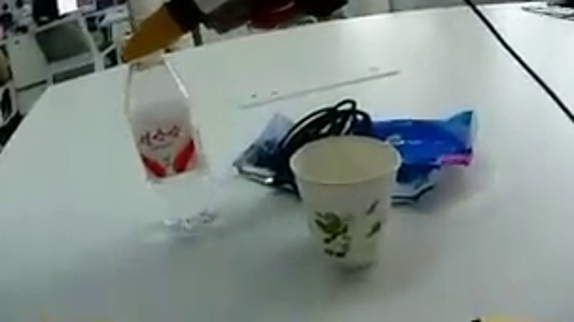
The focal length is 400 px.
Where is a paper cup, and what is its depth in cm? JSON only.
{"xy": [338, 222], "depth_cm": 26.1}
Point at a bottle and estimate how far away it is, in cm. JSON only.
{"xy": [161, 125], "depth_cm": 28.6}
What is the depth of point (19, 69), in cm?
429.0
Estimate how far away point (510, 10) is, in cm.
135.1
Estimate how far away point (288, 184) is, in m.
0.385
